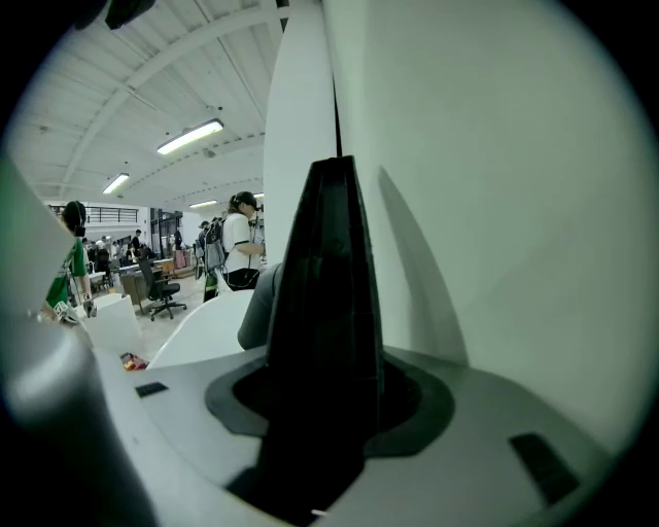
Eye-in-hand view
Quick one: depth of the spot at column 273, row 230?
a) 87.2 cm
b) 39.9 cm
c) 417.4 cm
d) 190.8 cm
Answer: b
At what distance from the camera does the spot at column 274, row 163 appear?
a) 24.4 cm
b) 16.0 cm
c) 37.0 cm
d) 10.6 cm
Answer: c
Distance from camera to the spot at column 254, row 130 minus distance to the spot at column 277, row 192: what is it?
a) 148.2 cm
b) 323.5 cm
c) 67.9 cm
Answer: a
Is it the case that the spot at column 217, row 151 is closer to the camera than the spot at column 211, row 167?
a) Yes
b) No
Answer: a
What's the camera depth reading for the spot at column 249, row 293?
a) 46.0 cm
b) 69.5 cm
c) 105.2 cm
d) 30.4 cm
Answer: c
